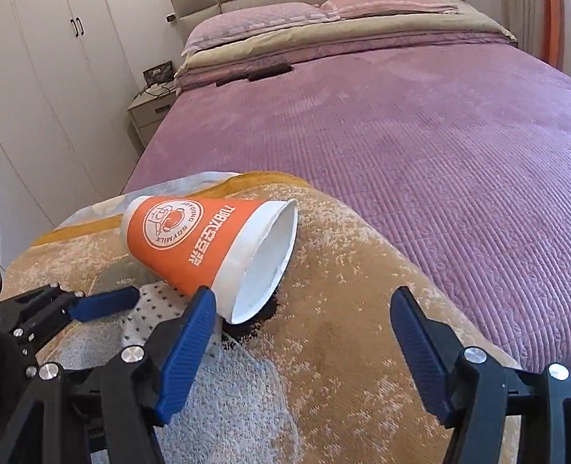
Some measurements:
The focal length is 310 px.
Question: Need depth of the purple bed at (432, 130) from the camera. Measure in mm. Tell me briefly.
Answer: About 636 mm from the camera.

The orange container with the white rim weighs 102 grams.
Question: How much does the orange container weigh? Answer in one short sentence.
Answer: The orange container weighs 102 grams.

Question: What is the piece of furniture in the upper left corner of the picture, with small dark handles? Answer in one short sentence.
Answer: It is a pale wardrobe or cupboard.

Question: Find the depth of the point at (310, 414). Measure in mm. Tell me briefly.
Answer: 146 mm.

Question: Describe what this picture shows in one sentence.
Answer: An orange cup with a white rim lies tipped over between black and blue gripper fingers, with a purple-covered bed and pale furniture behind it.

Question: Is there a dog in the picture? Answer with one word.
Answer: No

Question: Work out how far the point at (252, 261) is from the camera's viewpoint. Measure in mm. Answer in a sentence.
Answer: The depth is 167 mm.

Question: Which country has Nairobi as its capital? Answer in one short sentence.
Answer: Nairobi is the capital of Kenya.

